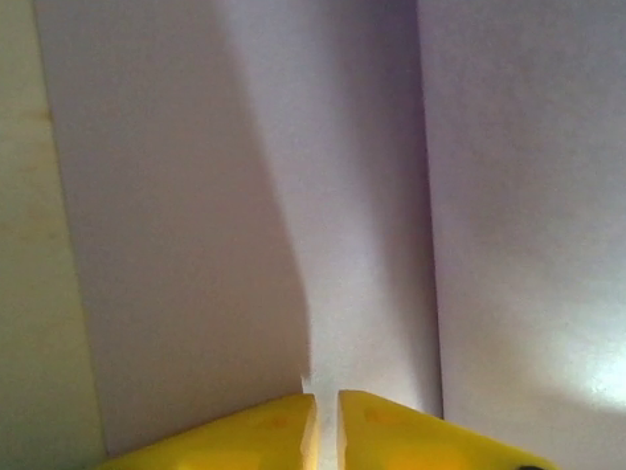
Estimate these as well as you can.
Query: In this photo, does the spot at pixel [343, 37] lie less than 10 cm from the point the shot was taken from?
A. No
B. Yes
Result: B
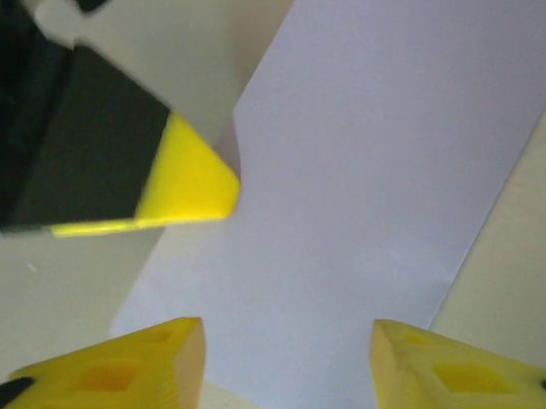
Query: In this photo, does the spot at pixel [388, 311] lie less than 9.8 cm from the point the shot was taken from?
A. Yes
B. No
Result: B
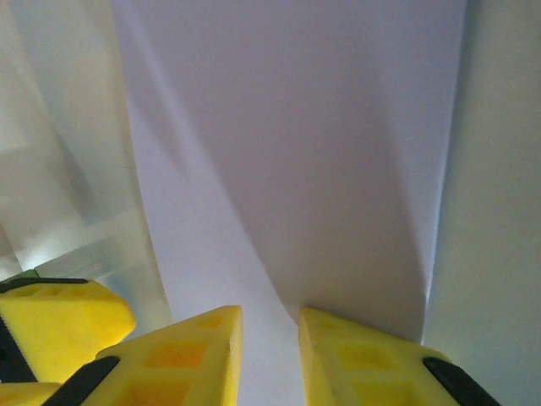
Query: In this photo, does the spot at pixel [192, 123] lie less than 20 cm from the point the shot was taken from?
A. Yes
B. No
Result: A
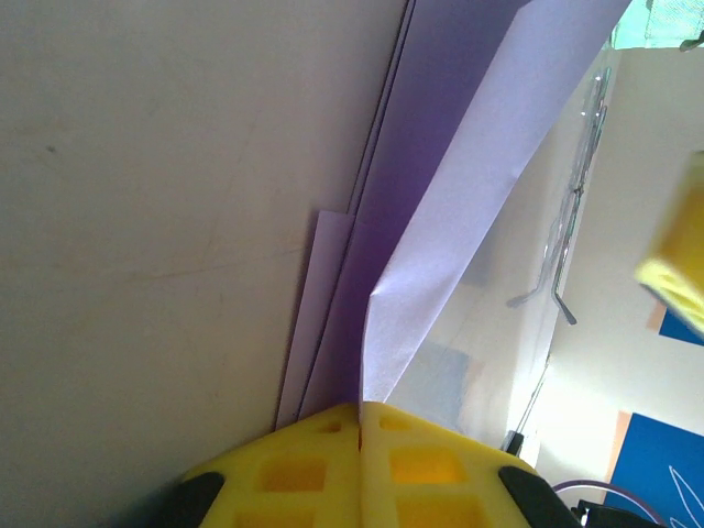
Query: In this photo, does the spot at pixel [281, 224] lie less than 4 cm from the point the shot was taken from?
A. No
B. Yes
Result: A
